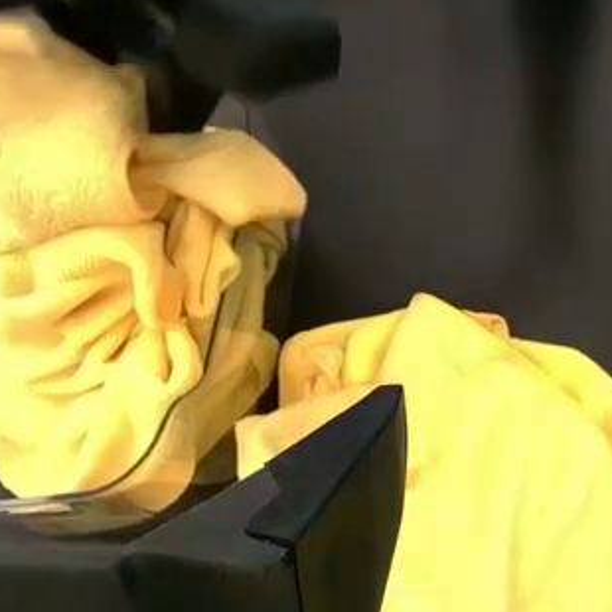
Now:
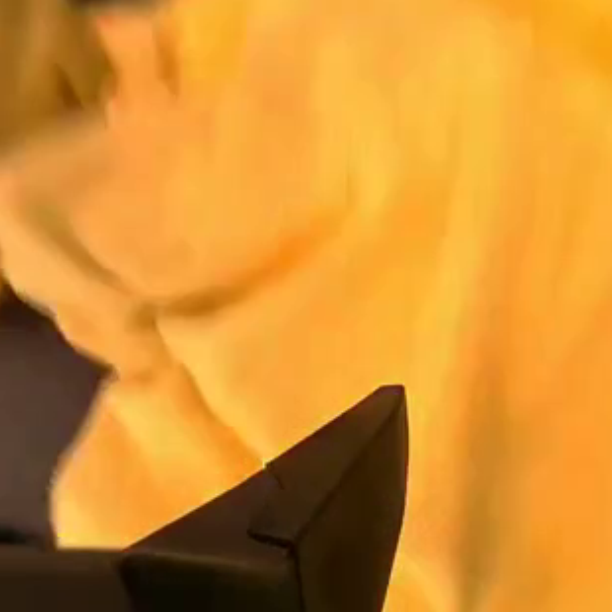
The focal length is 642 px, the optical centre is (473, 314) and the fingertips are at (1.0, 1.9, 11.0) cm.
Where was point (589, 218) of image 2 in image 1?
[563, 477]
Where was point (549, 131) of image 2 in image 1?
[544, 428]
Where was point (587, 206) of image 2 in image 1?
[562, 471]
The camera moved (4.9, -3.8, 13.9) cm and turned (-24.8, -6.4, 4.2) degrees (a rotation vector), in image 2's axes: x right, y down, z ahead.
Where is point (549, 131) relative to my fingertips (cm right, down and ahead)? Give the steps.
Match in image 1: (544, 428)
Lens distortion: small
Corrected for the turn = (544, 428) rotated by (24.8, 6.4, -4.2) degrees = (619, 136)
Parallax in x = 619 − 549 = 70 px
Pixels from centre = 619 − 473 = 146 px
Depth = (focal length × move right − pixels from centre × move ahead) / parallax = (642 × 4.9 − 146 × 13.9) / 70 = (3145.8 − 2029.4) / 70 = 1116.4 / 70 = 15.9 cm
Right of the camera = (x − centre x) × depth / focal length = (549 − 473) × 15.9 / 642 = 1.9 cm
Down from the camera = (y − centre y) × depth / focal length = (131 − 314) × 15.9 / 642 = -4.5 cm
From the fingertips = (right, down, depth) − fingertips = (1.9, -4.5, 15.9) − (1.0, 1.9, 11.0) = (0.9, -6.4, 4.9) cm
Between the fingers? no
